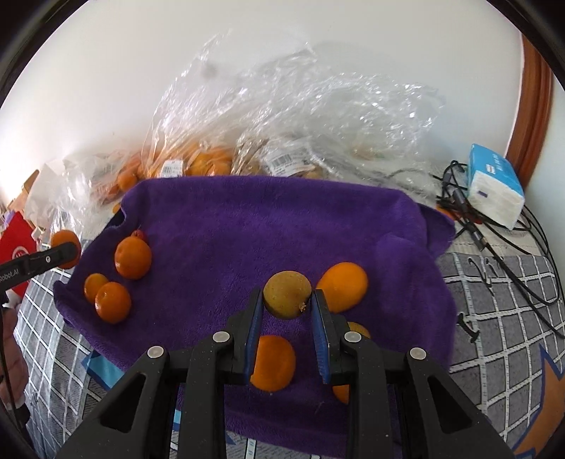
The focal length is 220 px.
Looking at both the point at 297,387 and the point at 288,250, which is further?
the point at 288,250

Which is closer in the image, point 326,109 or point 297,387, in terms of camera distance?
point 297,387

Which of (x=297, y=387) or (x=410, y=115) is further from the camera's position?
(x=410, y=115)

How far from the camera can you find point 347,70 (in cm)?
23.2

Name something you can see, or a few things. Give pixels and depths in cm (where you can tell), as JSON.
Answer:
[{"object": "red box", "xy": [16, 254]}, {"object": "yellow-brown round fruit", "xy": [287, 299], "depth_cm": 10.6}, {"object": "blue tissue pack", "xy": [494, 187]}]

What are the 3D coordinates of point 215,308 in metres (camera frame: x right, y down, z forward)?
(-0.056, 0.054, 0.160)

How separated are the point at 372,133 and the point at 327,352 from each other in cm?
26.8

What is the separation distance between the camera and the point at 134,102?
28.7 centimetres

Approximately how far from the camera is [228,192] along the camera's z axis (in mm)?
226

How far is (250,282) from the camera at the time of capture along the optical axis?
0.17m

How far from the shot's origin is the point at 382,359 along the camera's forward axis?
62mm

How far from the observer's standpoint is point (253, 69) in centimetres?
23.4

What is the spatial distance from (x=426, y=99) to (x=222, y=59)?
293 mm

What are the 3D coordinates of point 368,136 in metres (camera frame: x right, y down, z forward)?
(0.108, -0.137, 0.248)

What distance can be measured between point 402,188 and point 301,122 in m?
0.15

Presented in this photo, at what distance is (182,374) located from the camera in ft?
0.20

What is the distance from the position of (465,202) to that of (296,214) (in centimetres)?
20.7

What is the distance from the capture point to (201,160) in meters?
0.27
